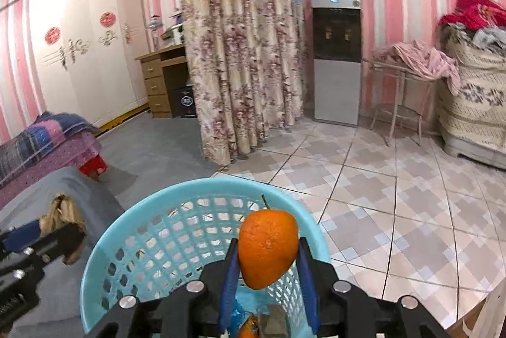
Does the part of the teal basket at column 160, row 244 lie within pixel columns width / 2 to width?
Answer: no
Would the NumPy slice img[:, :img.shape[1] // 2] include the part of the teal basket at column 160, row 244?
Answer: yes
